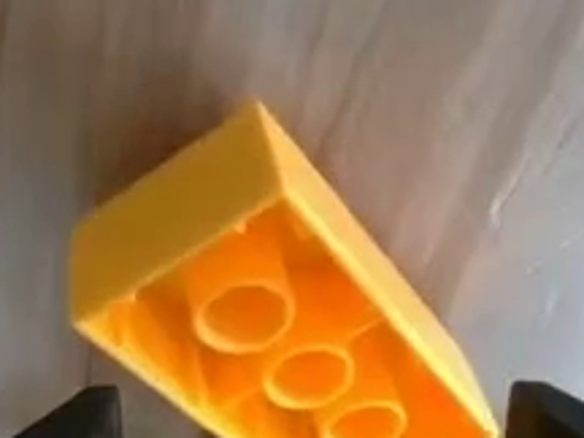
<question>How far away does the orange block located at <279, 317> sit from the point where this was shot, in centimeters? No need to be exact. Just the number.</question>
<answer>11</answer>
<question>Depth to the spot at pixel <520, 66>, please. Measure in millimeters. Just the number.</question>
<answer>125</answer>
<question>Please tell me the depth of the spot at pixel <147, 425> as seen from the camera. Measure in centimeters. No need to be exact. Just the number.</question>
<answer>16</answer>
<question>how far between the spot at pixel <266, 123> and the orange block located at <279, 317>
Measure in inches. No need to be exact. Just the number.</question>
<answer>1</answer>
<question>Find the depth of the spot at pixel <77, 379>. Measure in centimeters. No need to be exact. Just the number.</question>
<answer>14</answer>
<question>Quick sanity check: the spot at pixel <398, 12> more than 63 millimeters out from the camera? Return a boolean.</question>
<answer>true</answer>
